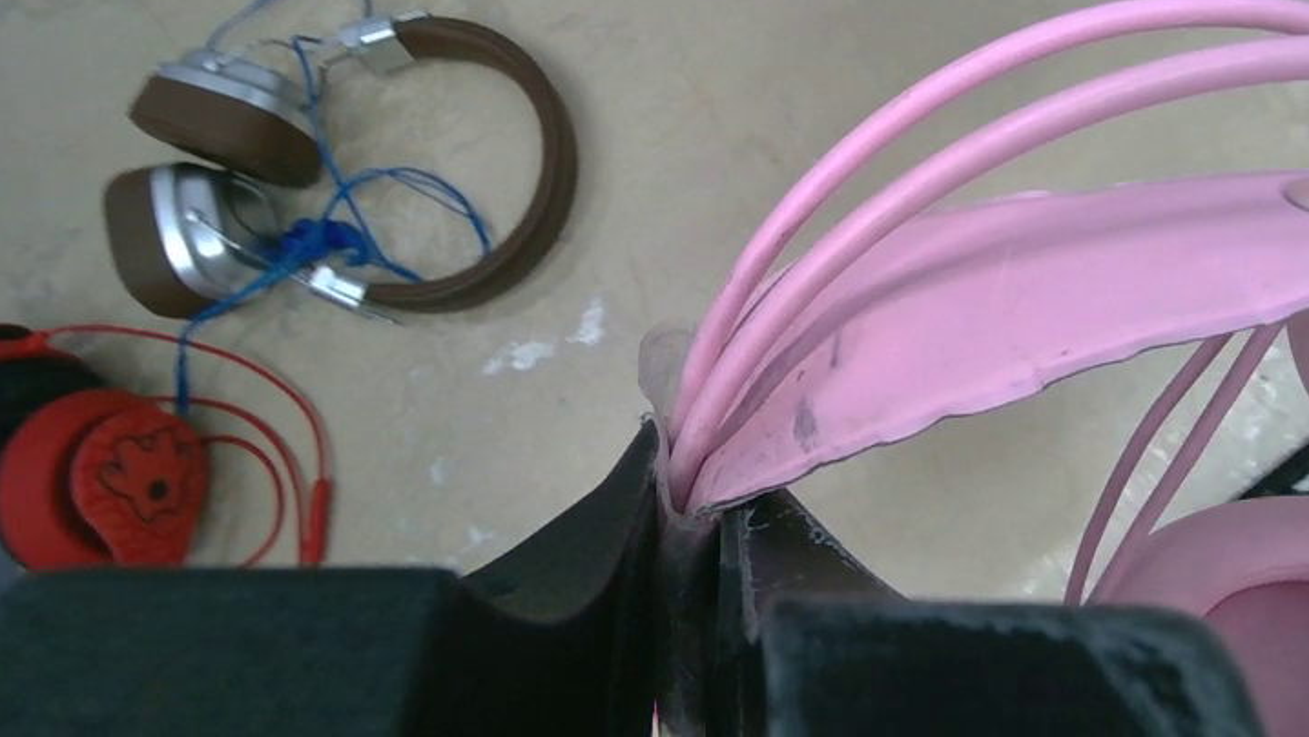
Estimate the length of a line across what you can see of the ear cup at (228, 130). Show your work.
Actual size ≈ 3.2 cm
Edges: (216, 162), (242, 98)
Apparent size = sqrt((242 - 216)^2 + (162 - 98)^2) = 69 px
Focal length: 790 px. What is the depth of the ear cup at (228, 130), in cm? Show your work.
Depth = focal length * actual size / apparent size = 790 * 3.2 / 69 = 36.6 cm
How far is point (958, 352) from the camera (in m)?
0.097
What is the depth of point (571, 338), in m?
0.394
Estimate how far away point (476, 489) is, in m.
0.391
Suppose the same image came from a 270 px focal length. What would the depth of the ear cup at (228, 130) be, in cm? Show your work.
Depth = focal length * actual size / apparent size = 270 * 3.2 / 69 = 12.5 cm
